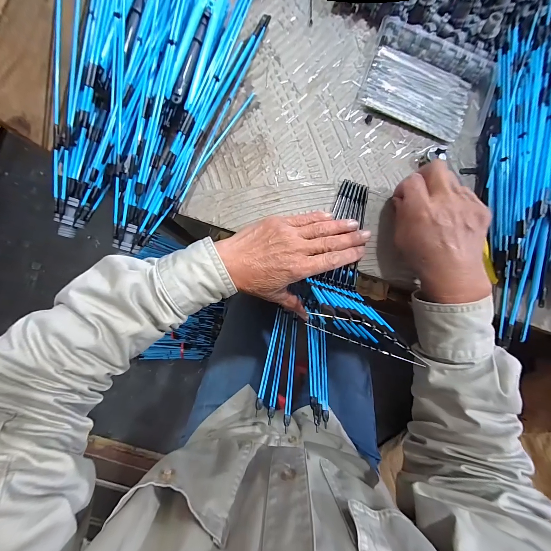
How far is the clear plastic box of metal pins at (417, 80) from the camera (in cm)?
30.1
